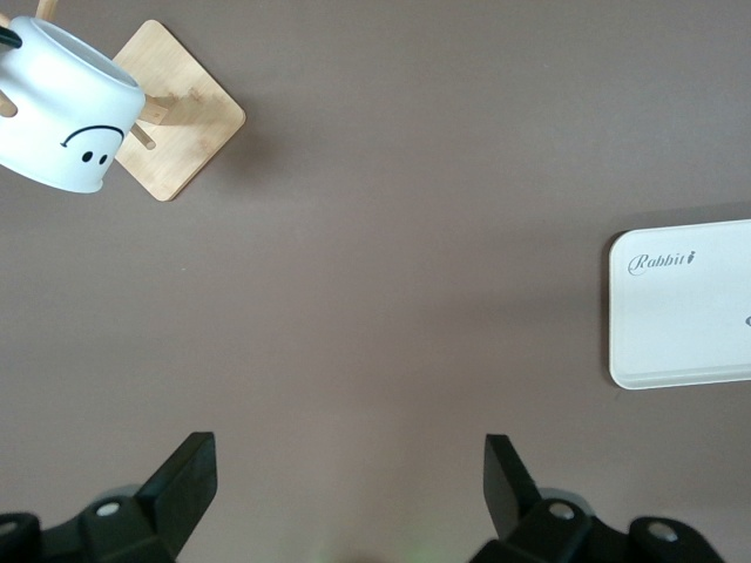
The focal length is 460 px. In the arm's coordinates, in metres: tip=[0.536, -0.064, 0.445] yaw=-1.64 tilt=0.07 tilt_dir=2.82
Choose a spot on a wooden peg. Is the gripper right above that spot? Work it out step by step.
Wooden peg: pixel (142, 134)
Where the gripper would land: (377, 280)
Gap right in the image ≈ -0.216 m
Gap up in the image ≈ 0.167 m
Image right, in the arm's axes = (cos(yaw), sin(yaw)) = (cos(-1.64), sin(-1.64)) = (-0.069, -0.998)
Image up, in the arm's axes = (-sin(yaw), cos(yaw)) = (0.998, -0.069)
Move = gap right * image right + gap up * image up = -0.216 * (-0.069, -0.998) + 0.167 * (0.998, -0.069) = (0.182, 0.204) m
Goal = tip + move = (0.536, -0.064) + (0.182, 0.204) = (0.718, 0.140) m
Distance to move = sqrt(0.182^2 + 0.204^2) = 0.273 m
Lined up (within 0.02 m)? 0.273 >= 0.02, so no
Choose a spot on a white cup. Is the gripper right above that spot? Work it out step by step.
White cup: pixel (79, 104)
Where the gripper would land: (377, 280)
Gap right in the image ≈ -0.194 m
Gap up in the image ≈ 0.166 m
Image right, in the arm's axes = (cos(yaw), sin(yaw)) = (cos(-1.64), sin(-1.64)) = (-0.069, -0.998)
Image up, in the arm's axes = (-sin(yaw), cos(yaw)) = (0.998, -0.069)
Move = gap right * image right + gap up * image up = -0.194 * (-0.069, -0.998) + 0.166 * (0.998, -0.069) = (0.179, 0.182) m
Goal = tip + move = (0.536, -0.064) + (0.179, 0.182) = (0.715, 0.118) m
Distance to move = sqrt(0.179^2 + 0.182^2) = 0.255 m
Lined up (within 0.02 m)? 0.255 >= 0.02, so no
